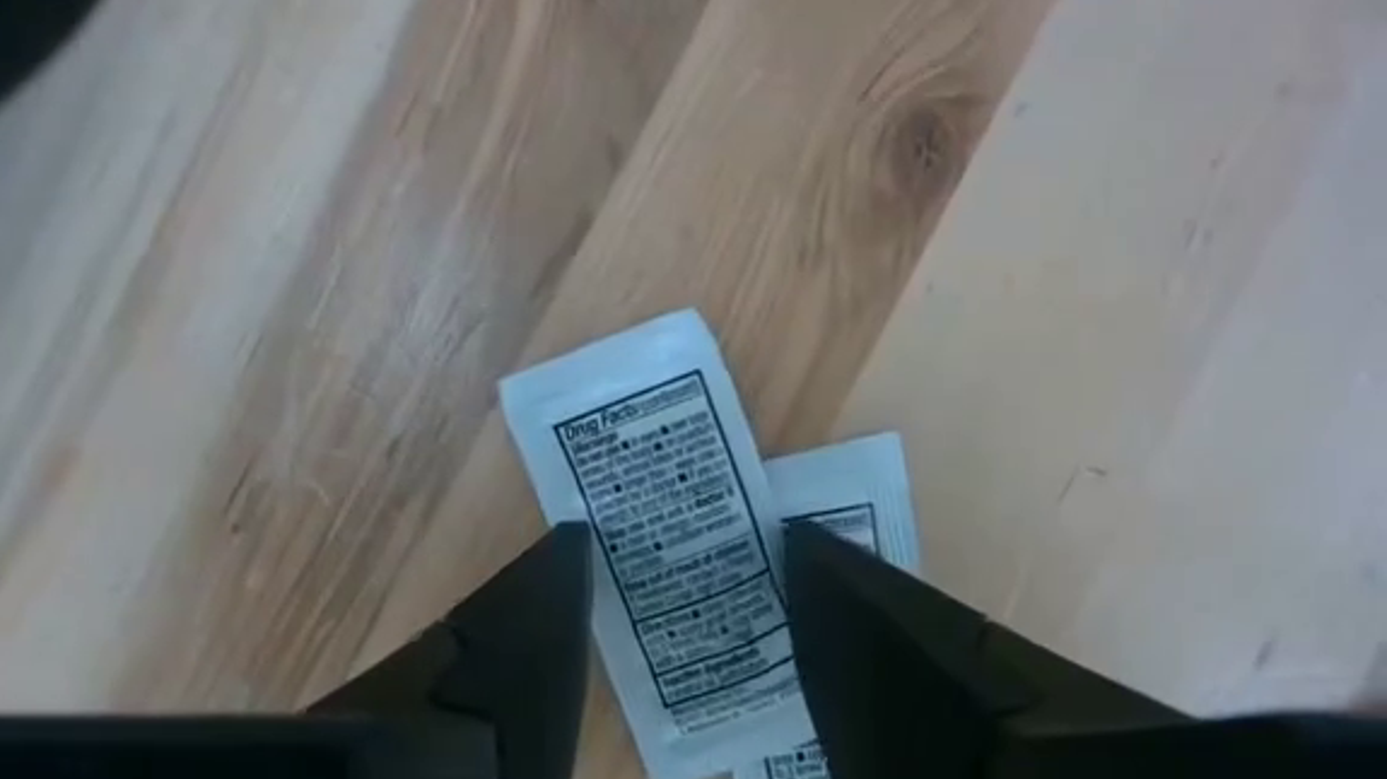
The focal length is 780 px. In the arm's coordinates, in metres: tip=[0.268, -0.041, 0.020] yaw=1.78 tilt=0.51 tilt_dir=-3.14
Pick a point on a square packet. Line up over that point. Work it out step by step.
Square packet: at (657, 529)
Where the gripper would land: (690, 562)
Gap right in the image ≈ -0.004 m
Gap up in the image ≈ 0.005 m
Image right, in the arm's axes = (cos(yaw), sin(yaw)) = (cos(1.78), sin(1.78)) = (-0.208, 0.978)
Image up, in the arm's axes = (-sin(yaw), cos(yaw)) = (-0.978, -0.208)
Move = gap right × image right + gap up × image up = -0.004 × (-0.208, 0.978) + 0.005 × (-0.978, -0.208) = (-0.004, -0.005) m
Goal = tip + move = (0.268, -0.041) + (-0.004, -0.005) = (0.264, -0.046) m
Length of the move = √((-0.004)² + (-0.005)²) = 0.006 m
Lined up before the move (within 0.02 m)? 0.006 < 0.02, so yes
